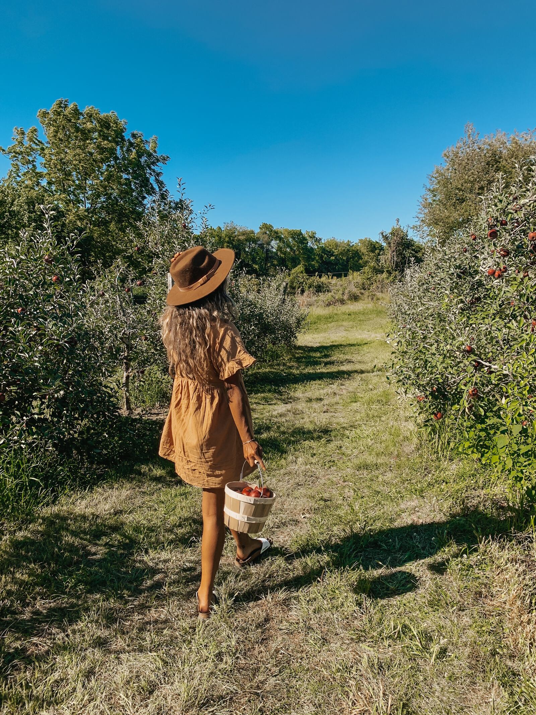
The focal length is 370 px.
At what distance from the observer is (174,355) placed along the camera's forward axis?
2018 millimetres

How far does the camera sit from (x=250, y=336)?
892 centimetres

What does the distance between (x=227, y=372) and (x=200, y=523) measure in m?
1.77

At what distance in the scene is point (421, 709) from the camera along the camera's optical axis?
1591 mm

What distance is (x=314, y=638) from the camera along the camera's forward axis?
6.48 ft

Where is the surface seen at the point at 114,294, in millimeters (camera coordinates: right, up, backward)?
(-2004, 824, -4824)

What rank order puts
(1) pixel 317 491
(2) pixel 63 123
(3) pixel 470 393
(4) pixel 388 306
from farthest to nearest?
1. (2) pixel 63 123
2. (4) pixel 388 306
3. (1) pixel 317 491
4. (3) pixel 470 393

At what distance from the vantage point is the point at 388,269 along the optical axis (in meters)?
25.6

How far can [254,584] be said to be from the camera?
2393 millimetres

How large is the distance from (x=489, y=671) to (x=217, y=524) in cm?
147

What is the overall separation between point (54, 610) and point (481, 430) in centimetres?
331

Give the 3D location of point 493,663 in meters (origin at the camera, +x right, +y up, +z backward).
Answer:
(1.06, -1.44, -1.75)

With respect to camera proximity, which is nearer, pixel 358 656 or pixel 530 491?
pixel 358 656

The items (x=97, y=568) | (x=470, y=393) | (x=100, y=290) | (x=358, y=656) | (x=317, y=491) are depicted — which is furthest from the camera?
(x=100, y=290)

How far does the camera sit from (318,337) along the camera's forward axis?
14711 millimetres

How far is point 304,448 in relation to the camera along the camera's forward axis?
457 centimetres

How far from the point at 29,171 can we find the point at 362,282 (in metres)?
23.1

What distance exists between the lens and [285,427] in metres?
5.30

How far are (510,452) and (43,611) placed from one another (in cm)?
319

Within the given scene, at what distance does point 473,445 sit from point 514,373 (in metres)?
1.01

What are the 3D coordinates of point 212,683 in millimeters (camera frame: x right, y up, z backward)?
(-261, -1524, -1731)

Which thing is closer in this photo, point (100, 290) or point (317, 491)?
point (317, 491)
